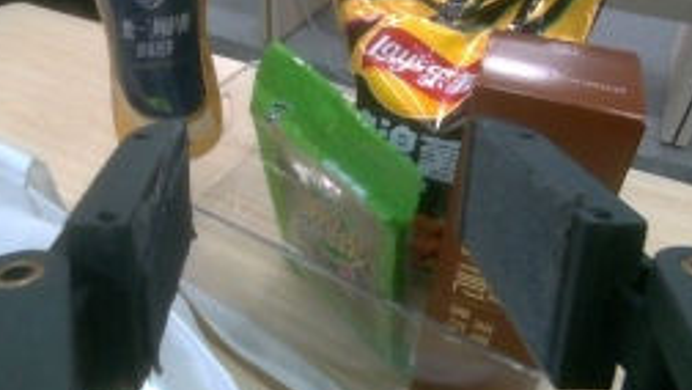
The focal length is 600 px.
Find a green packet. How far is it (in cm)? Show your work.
Location: (339, 193)
Edge pixels: (250, 103), (406, 259)
Size in pixels = √((406 − 250)² + (259 − 103)²) = 221 px
Real size ≈ 10.6 cm
Depth = focal length × real size / size in pixels = 600 × 10.6 / 221 = 28.8 cm
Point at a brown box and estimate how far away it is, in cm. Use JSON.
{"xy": [553, 89], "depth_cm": 19.3}
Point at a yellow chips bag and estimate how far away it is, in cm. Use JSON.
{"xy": [413, 53], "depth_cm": 29.3}
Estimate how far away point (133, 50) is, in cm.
27.7
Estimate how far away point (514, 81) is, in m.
0.20
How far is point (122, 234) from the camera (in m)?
0.07
